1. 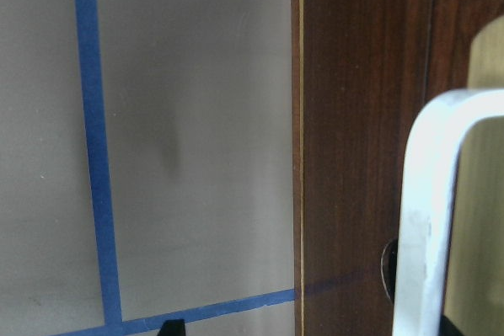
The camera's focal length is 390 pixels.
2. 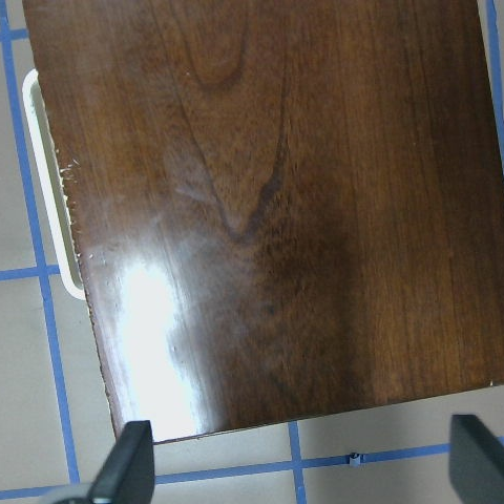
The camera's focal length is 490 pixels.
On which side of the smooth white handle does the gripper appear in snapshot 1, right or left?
left
